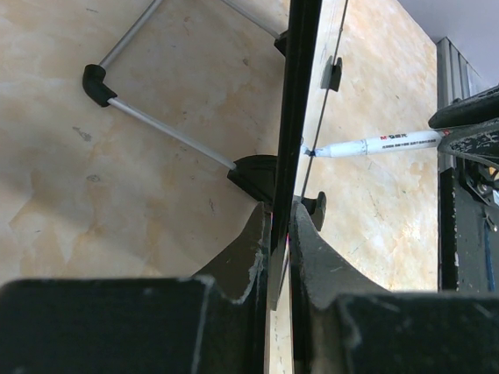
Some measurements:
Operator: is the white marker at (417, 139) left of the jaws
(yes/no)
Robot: no
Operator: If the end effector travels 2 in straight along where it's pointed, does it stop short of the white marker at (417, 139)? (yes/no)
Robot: yes
